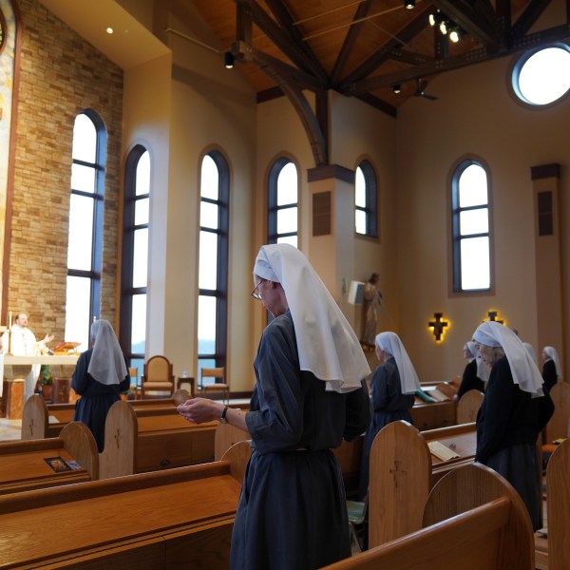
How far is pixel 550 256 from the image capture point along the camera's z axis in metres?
12.9

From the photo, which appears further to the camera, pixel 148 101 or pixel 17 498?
pixel 148 101

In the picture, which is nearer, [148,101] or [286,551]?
[286,551]

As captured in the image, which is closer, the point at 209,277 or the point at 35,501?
the point at 35,501

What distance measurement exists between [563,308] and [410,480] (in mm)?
9891

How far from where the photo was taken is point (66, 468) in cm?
328

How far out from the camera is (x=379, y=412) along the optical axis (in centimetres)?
589

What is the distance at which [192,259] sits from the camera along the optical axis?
13.3m

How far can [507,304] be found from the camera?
44.0 ft

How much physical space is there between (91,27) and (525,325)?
33.8 feet

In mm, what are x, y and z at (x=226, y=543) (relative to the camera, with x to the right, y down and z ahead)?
(-218, 968, 2500)

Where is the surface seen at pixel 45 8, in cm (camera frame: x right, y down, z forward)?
(-464, -536, 1293)

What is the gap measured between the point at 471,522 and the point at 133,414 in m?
3.02

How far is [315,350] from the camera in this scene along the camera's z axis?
2.10 m

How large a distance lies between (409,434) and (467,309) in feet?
34.6

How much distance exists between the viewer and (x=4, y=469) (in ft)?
10.6

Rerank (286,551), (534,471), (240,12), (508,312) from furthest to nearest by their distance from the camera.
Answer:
(508,312) > (240,12) > (534,471) > (286,551)

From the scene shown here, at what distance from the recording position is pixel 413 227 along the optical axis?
15078 mm

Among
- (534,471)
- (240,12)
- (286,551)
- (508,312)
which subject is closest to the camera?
(286,551)

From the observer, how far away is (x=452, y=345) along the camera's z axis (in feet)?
46.3

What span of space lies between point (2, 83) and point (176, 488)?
11588mm

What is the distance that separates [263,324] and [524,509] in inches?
484

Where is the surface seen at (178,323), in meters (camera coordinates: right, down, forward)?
(-2.06, 0.74, 12.91)
